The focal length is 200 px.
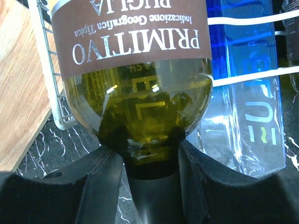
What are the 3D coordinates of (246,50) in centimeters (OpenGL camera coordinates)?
(8.4, 5.3, -17.3)

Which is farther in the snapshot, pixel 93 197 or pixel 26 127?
pixel 26 127

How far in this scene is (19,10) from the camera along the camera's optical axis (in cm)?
23.6

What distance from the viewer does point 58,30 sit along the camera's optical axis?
90mm

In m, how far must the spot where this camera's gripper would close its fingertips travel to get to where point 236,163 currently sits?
0.088

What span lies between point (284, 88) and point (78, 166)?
25.6cm

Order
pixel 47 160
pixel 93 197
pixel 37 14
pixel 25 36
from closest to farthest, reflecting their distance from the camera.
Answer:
pixel 93 197, pixel 37 14, pixel 25 36, pixel 47 160

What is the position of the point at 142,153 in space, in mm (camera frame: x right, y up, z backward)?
(-3, -20, -100)

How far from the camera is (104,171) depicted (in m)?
0.087

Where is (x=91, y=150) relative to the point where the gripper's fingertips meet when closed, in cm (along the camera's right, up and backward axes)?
(-7.5, -3.1, -11.6)

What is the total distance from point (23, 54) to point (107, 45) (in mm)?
213

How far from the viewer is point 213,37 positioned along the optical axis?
16.6cm

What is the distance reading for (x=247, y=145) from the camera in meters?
0.176

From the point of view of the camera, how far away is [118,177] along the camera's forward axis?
11.8 cm

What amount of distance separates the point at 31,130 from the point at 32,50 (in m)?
0.097

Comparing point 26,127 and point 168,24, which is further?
point 26,127

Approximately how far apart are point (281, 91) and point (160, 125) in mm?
220

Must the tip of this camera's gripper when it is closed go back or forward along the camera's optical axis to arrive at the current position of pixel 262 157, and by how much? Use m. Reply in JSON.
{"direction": "forward", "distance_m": 0.031}

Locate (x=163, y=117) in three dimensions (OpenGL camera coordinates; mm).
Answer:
(6, -2, -91)

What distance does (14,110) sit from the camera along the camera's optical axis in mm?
251

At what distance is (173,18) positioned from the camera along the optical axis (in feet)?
0.270

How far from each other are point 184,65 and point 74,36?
0.048 m

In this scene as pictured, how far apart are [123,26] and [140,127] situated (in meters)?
0.043

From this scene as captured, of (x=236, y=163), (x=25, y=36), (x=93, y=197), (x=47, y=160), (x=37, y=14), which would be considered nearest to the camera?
(x=93, y=197)

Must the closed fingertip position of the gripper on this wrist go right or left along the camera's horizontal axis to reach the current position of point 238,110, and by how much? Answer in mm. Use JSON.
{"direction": "right", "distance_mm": 77}

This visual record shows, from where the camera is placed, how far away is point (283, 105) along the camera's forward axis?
0.245m

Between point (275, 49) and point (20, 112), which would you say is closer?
point (275, 49)
